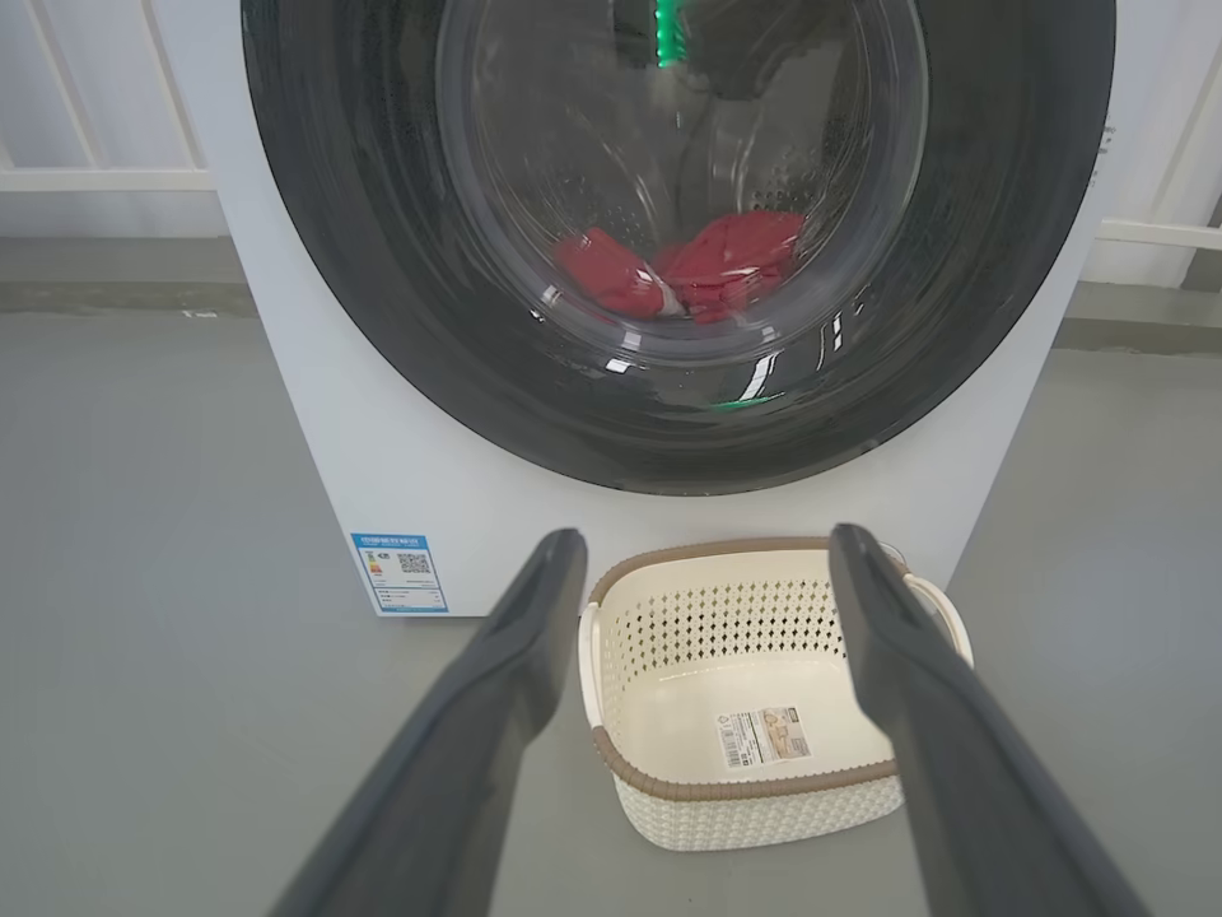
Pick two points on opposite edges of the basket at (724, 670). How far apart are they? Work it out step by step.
Physical size ≈ 23.7 cm
Edges: (695, 546), (765, 844)
Apparent size = √((765 − 695)² + (844 − 546)²) = 306 px
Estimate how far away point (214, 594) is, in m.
0.670
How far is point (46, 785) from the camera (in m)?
0.496
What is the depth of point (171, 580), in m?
0.682
